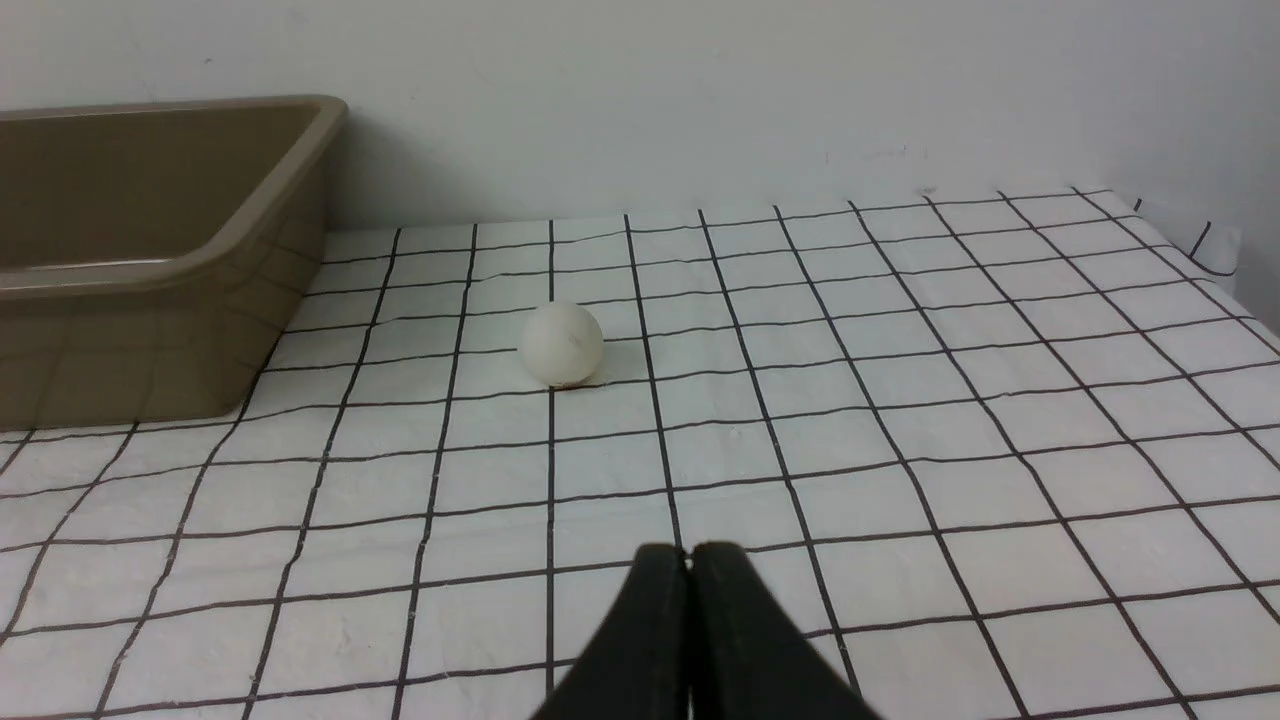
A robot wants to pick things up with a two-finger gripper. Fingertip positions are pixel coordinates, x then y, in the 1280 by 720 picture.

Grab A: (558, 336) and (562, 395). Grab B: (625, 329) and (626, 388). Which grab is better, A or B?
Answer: A

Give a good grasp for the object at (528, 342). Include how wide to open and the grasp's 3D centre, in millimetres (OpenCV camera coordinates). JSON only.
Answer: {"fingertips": [[483, 356], [636, 381]], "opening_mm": 80, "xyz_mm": [-48, -3, 430]}

